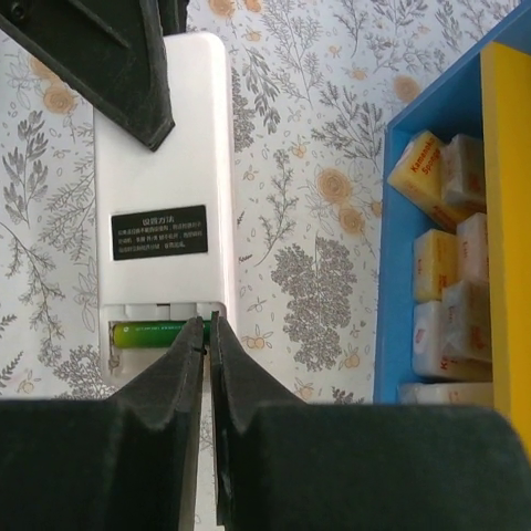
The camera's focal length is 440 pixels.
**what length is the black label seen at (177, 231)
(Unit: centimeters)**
3.6 cm, roughly.

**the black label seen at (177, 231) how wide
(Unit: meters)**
Around 0.016 m across.

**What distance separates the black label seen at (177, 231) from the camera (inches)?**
About 6.1 in from the camera.

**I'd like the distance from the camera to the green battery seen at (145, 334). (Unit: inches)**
Estimated at 6.1 in.

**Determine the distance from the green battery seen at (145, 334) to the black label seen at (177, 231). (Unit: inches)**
About 1.5 in, straight-line.

